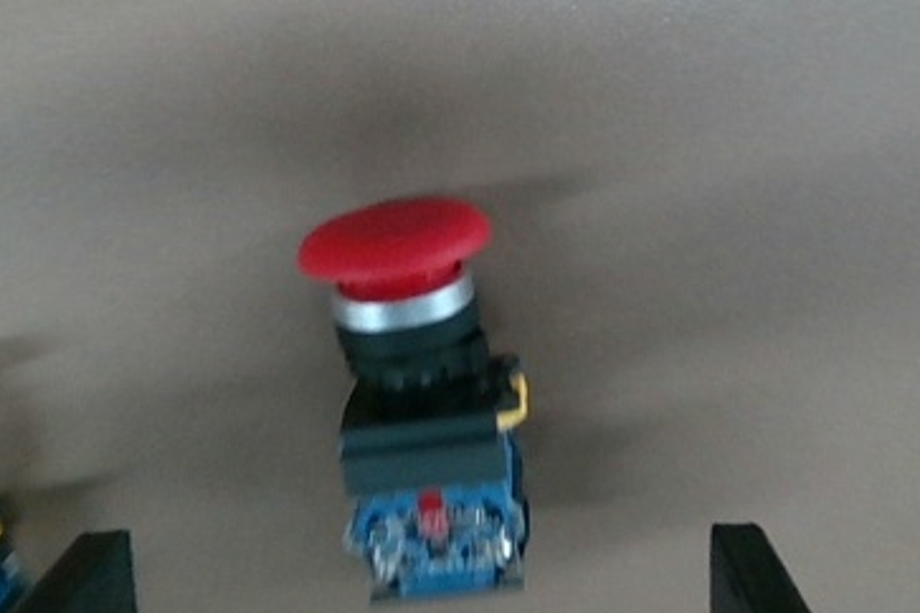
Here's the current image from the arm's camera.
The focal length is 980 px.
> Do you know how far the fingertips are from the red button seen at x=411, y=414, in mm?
about 33 mm
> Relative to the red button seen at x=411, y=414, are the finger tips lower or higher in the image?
lower
